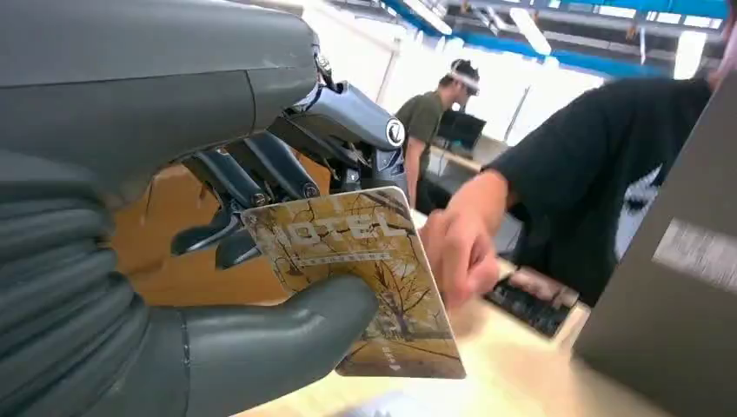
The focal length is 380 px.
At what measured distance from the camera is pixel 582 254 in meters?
0.683

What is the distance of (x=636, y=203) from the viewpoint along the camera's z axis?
628 mm

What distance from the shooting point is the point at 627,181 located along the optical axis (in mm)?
630

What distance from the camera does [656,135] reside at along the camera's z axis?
60.6 cm

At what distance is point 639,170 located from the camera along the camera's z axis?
0.621 m
